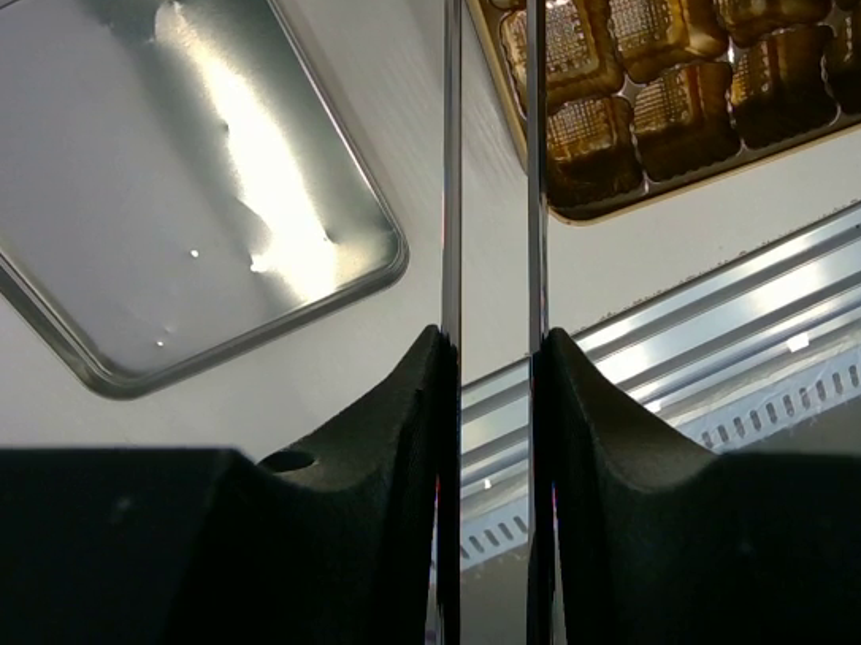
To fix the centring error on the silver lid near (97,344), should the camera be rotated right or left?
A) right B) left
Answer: B
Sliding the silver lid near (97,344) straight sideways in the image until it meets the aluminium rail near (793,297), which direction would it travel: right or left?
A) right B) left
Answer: A
